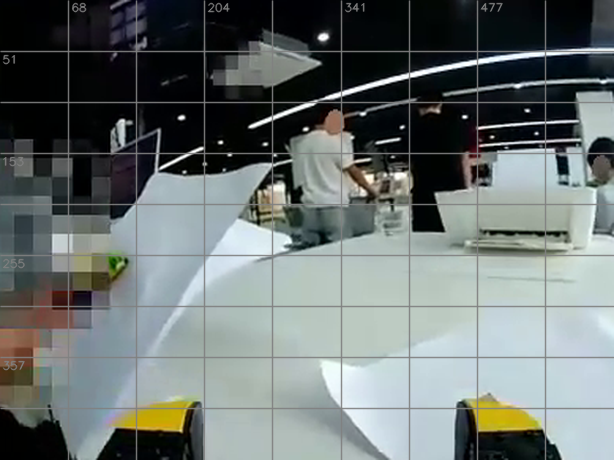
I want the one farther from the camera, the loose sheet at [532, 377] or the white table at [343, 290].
white table
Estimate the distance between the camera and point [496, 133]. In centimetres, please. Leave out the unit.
511.4
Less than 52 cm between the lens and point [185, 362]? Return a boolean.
True
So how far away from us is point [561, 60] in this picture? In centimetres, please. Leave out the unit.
315.4
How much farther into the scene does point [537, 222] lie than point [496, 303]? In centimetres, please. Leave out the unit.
32.2
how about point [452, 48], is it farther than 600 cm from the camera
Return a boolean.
False
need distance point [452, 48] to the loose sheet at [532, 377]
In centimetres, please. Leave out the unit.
433.8
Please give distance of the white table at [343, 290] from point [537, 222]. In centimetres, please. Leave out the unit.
54.7
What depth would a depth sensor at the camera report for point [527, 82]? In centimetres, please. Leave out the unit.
400.4
